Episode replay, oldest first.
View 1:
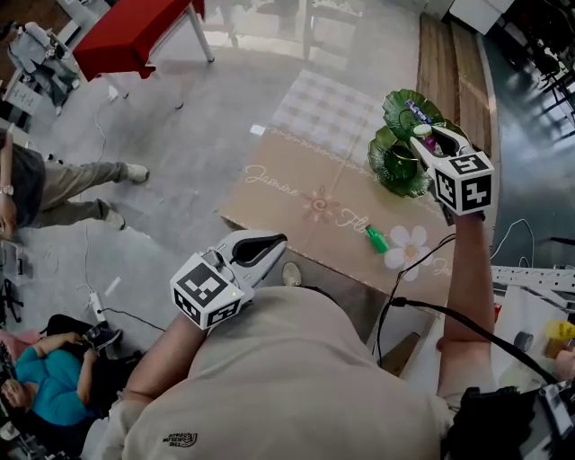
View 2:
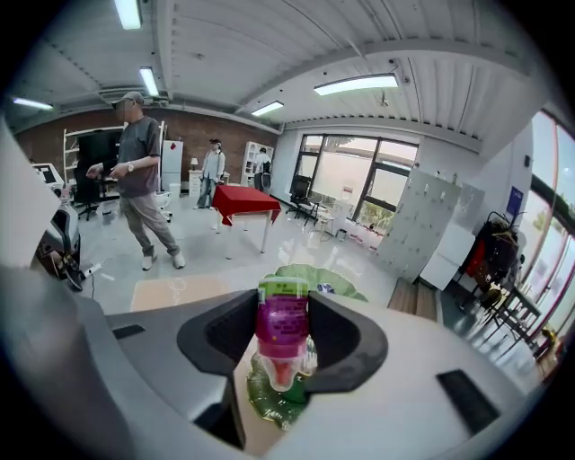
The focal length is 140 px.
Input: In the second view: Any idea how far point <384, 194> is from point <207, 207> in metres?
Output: 4.16 metres
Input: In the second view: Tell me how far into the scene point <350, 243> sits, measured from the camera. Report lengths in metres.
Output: 2.97 metres
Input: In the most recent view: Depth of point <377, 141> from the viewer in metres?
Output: 2.54 metres
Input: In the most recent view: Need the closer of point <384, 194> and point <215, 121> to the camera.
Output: point <384, 194>
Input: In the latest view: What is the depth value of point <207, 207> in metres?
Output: 2.99 metres
